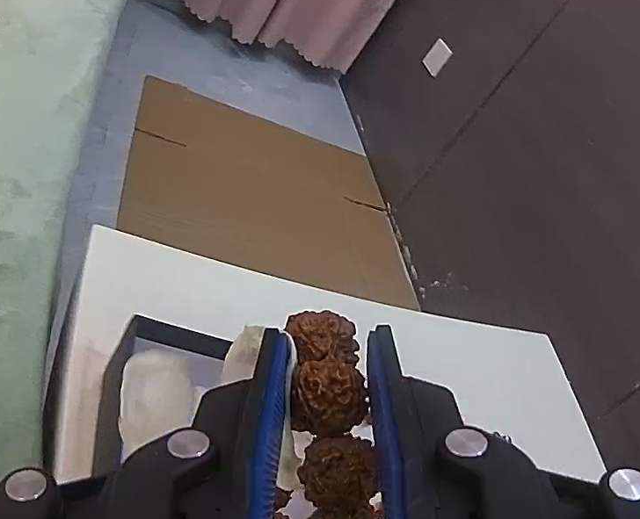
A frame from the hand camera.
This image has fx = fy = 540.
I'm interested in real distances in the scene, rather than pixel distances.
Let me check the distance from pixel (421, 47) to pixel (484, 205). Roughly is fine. The vector from pixel (421, 47) to pixel (484, 205) has a length of 60 cm.
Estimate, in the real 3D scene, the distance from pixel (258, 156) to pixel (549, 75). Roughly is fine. The direct distance between pixel (258, 156) and pixel (549, 75) works out to 71 cm.
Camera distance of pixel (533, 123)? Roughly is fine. Along the camera's viewing axis, pixel (533, 123) is 105 cm out.
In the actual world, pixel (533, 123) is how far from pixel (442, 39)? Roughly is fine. Between pixel (533, 123) and pixel (442, 39), the distance is 47 cm.
